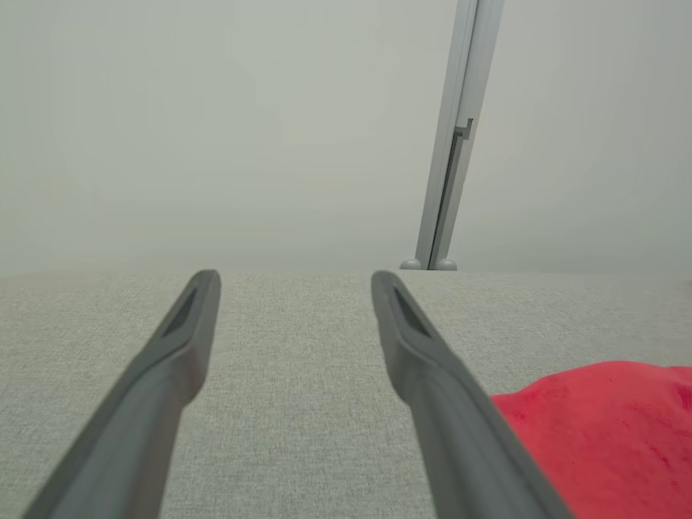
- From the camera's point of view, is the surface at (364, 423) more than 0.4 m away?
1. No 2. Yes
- 1. No
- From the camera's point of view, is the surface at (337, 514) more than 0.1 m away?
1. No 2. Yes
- 2. Yes
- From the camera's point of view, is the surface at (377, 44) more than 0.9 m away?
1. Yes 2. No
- 2. No
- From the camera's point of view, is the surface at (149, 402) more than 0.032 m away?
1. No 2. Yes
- 2. Yes
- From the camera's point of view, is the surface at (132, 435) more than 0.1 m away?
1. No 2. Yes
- 1. No
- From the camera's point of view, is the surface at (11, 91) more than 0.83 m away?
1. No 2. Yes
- 1. No
